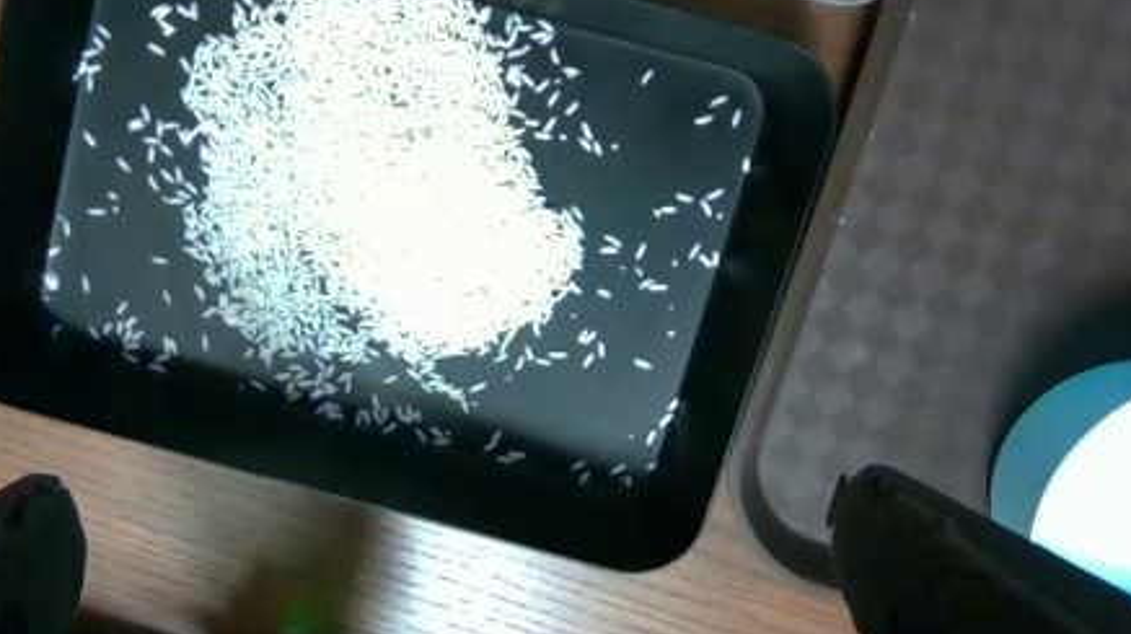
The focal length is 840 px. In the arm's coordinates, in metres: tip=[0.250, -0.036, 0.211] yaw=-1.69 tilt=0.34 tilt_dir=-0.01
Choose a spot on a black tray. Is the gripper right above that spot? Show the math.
Black tray: pixel (192, 407)
Where the gripper would land: (469, 237)
Offset right in the picture ≈ -0.107 m
Offset up in the picture ≈ -0.069 m
Picture right, in the arm's axes = (cos(yaw), sin(yaw)) = (cos(-1.69), sin(-1.69)) = (-0.119, -0.993)
Picture up, in the arm's axes = (-sin(yaw), cos(yaw)) = (0.993, -0.119)
Move = offset right × picture right + offset up × picture up = -0.107 × (-0.119, -0.993) + (-0.069) × (0.993, -0.119) = (-0.056, 0.114) m
Goal = tip + move = (0.250, -0.036) + (-0.056, 0.114) = (0.194, 0.078) m
Distance to move = √((-0.056)² + 0.114²) = 0.127 m
Lined up (within 0.02 m)? 0.127 ≥ 0.02, so no
